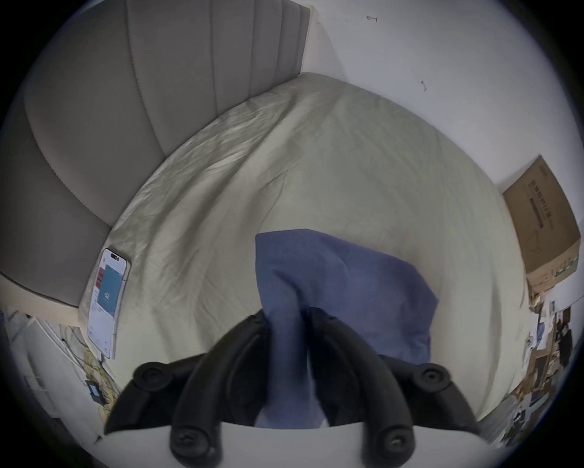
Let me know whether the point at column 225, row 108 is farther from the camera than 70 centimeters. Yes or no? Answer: no
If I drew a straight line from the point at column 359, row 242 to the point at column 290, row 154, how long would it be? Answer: 18.4 centimeters
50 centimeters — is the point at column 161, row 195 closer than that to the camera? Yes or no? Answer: yes
